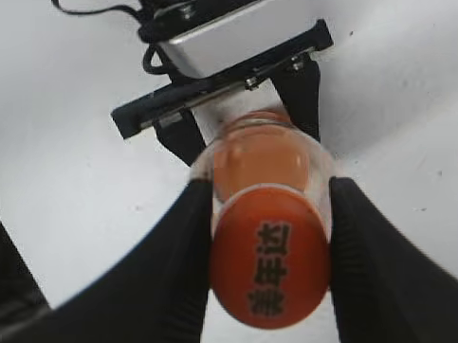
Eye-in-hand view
<question>Tell me the gap between the fingertips and the orange cap at (x=270, y=268). Say it as you would aloud.</question>
<answer>Two centimetres</answer>
